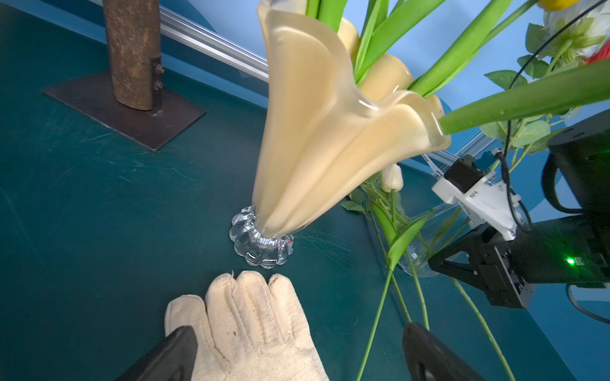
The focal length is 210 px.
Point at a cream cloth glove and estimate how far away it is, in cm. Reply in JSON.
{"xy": [255, 343], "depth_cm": 20.6}
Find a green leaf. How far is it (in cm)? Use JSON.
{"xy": [532, 131], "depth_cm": 27.9}
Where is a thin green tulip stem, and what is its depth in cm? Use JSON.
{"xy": [388, 278], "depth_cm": 34.3}
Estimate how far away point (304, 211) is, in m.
0.200
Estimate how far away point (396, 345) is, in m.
0.289
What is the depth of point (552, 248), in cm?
18.7
